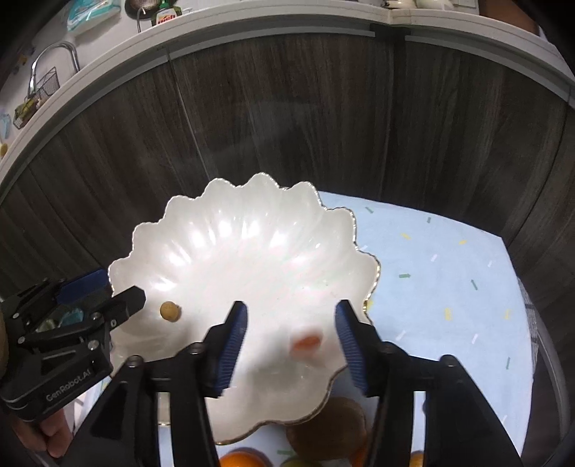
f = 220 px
Ranking the spot at pixel column 260, row 296 and the spot at pixel column 367, row 196 by distance from the camera, which comes out farther? -> the spot at pixel column 367, row 196
what depth is the spot at pixel column 404, row 300 at -> around 0.216 m
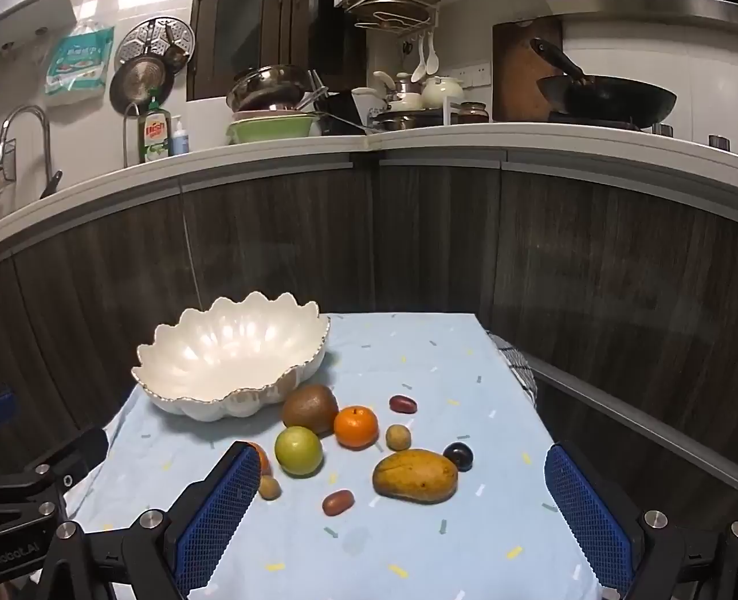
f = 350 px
Ranking the spot at pixel column 138, row 334 and the spot at pixel column 332, row 188 by distance from the camera, which comes out farther? -> the spot at pixel column 332, row 188
what depth is the spot at pixel column 698, row 297 at -> around 0.299 m
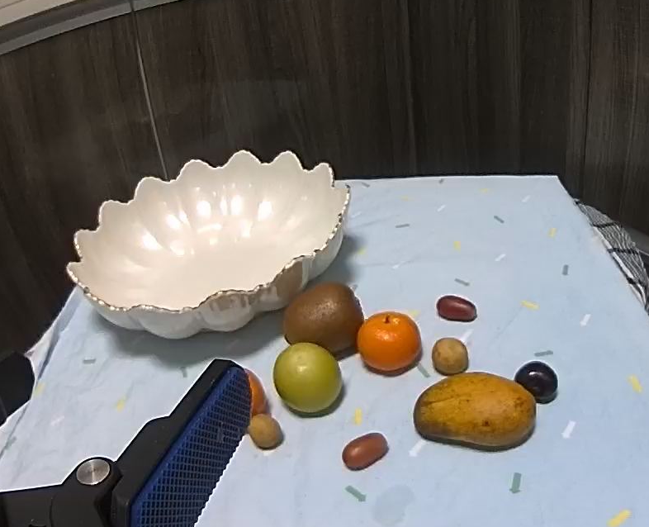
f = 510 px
Ranking the spot at pixel column 320, row 434 and the spot at pixel column 176, row 335 by distance from the camera, which comes out farther? -> the spot at pixel column 176, row 335
what depth is the spot at pixel column 133, row 360 at -> around 0.429 m
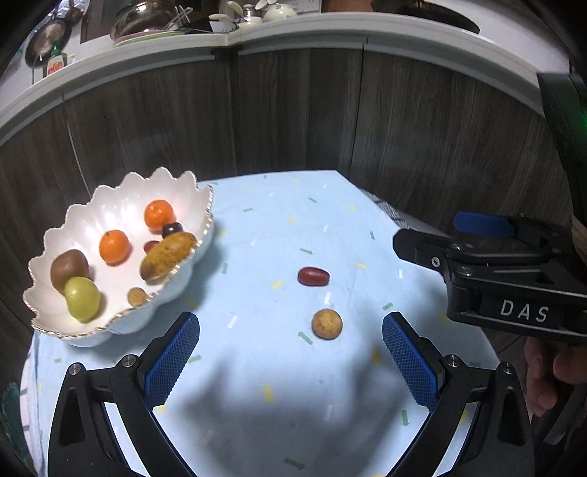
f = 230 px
Ranking the spot at pixel column 164, row 139 and the spot at pixel column 151, row 215 by distance from the camera, which comes out farther? -> the spot at pixel column 164, row 139
what depth is the spot at pixel column 422, row 182 at -> around 0.360 m
